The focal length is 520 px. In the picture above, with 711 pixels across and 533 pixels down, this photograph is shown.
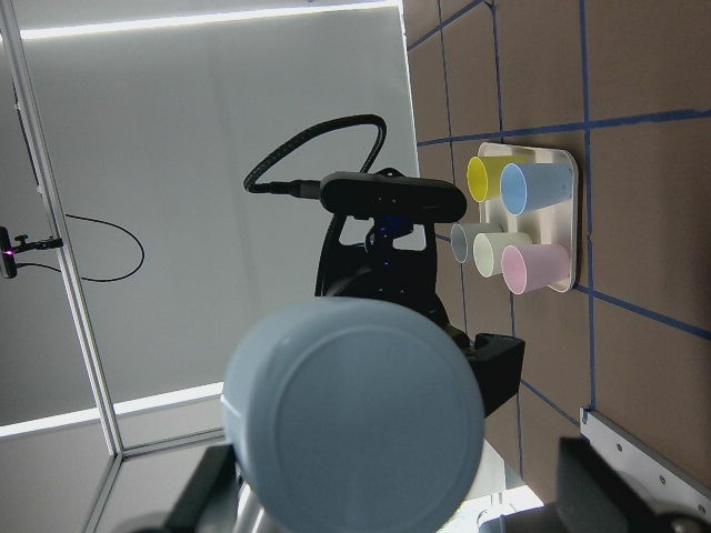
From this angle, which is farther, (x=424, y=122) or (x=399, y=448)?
(x=424, y=122)

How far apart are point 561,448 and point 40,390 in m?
2.527

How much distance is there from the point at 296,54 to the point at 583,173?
1714 mm

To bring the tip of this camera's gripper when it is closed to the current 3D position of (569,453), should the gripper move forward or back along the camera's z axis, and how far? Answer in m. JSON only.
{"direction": "back", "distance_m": 0.023}

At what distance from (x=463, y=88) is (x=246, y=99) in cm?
134.2

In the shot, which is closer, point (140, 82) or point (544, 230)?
point (544, 230)

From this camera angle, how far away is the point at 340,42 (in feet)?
7.145

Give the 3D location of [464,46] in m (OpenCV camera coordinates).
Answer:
(0.211, -0.436, 1.020)

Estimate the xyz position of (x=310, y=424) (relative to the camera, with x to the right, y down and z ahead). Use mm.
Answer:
(-13, 45, 146)

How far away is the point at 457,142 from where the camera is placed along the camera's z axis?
1.134 metres

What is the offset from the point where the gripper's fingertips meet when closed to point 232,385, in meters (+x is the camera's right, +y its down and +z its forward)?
(-0.051, -0.020, 0.003)

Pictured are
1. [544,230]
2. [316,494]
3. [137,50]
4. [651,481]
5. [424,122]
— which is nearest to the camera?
[316,494]

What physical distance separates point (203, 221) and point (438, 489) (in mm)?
2214

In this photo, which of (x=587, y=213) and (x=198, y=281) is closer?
(x=587, y=213)

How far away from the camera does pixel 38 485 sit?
6.802 feet

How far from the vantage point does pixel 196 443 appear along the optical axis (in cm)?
150.9

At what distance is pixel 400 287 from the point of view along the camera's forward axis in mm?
288

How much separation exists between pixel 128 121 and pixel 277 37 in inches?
27.53

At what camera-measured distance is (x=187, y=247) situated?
88.76 inches

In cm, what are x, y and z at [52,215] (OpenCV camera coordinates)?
(-71.0, -11.8, 120.0)

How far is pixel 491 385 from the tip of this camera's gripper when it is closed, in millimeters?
83

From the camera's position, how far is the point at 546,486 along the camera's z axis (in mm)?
991

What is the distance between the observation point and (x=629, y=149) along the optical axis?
635mm

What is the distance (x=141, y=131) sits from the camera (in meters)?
2.118

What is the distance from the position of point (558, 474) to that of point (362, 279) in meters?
0.155

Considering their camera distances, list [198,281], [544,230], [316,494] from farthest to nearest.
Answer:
[198,281], [544,230], [316,494]

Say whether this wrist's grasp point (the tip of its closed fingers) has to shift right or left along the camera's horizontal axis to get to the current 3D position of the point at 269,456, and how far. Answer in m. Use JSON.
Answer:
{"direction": "left", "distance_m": 0.036}
